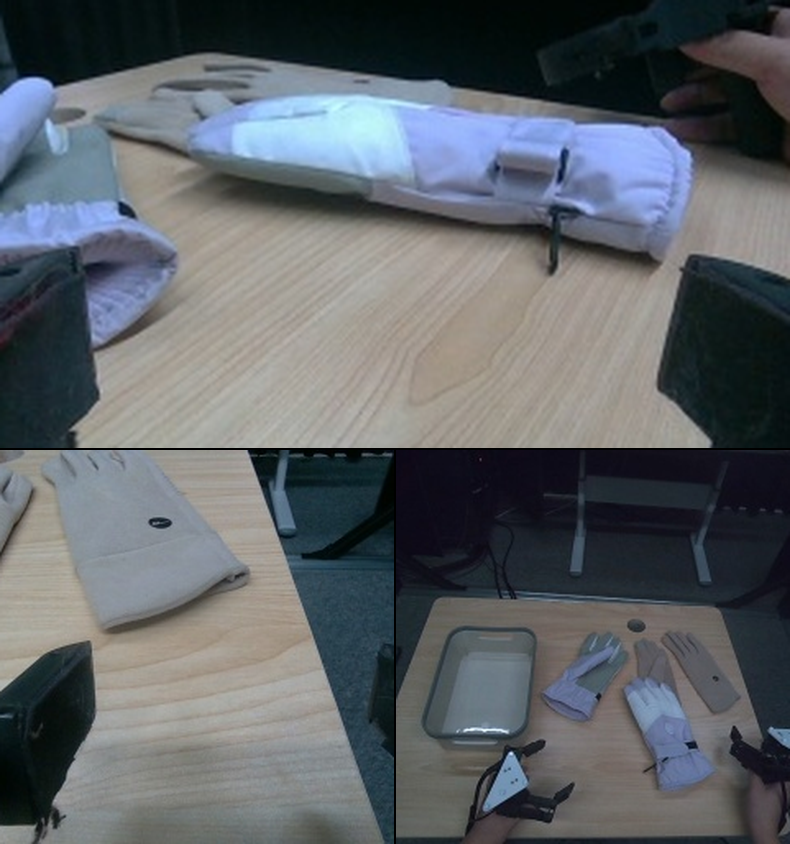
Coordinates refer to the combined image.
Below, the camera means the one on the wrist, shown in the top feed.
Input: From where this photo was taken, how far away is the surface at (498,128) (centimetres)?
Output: 30.1 centimetres
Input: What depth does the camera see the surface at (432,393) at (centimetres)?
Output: 19.3 centimetres
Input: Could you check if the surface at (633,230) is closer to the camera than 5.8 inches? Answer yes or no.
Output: no
